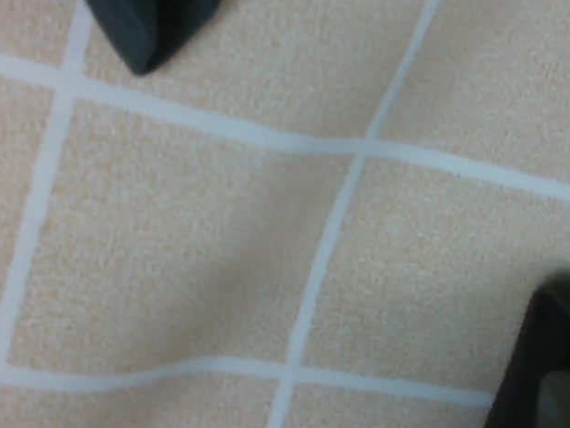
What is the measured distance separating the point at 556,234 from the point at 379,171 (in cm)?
3.6

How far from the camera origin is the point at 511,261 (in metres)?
0.140

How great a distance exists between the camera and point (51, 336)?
0.398ft

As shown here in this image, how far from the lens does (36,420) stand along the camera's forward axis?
0.124 metres

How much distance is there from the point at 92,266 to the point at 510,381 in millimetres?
72

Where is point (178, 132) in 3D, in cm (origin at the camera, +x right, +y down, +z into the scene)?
(-1.5, -1.1, 11.5)

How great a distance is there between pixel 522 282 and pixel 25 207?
0.081m

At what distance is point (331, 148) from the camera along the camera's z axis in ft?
0.404

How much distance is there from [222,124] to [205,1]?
1.7 cm

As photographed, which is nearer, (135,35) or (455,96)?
(135,35)

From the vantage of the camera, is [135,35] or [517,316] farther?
[517,316]

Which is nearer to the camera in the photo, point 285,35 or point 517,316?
point 285,35

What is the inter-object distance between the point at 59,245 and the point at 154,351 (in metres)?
0.022

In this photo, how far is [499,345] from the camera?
5.65 inches

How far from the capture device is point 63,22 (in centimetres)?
11.1

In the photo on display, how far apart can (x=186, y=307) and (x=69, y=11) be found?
0.147 feet

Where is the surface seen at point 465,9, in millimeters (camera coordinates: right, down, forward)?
(27, -30, 122)

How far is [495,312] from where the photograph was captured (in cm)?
14.1

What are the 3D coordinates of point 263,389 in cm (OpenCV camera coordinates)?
(-0.3, 2.8, 13.4)

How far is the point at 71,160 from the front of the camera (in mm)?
114

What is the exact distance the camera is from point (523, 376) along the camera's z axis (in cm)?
13.7
